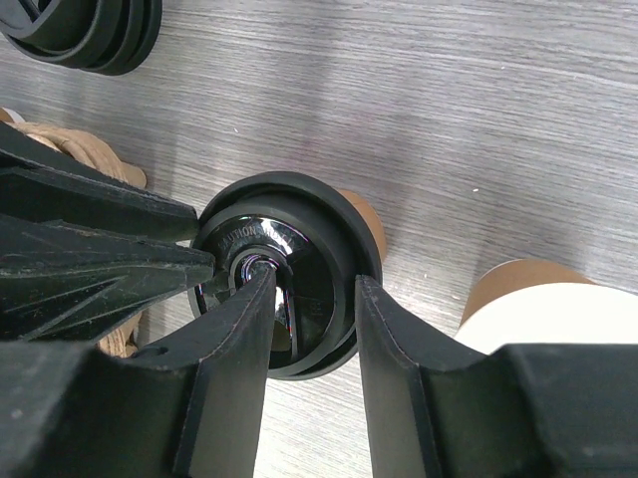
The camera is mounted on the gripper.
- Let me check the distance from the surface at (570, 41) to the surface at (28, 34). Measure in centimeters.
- 29.2 centimeters.
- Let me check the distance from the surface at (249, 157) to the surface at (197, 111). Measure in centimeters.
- 5.0 centimeters.
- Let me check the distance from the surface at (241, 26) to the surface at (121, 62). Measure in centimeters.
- 8.8 centimeters.
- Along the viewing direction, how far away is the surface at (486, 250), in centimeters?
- 22.2 centimeters.
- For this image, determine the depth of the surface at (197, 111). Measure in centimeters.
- 26.5 centimeters.
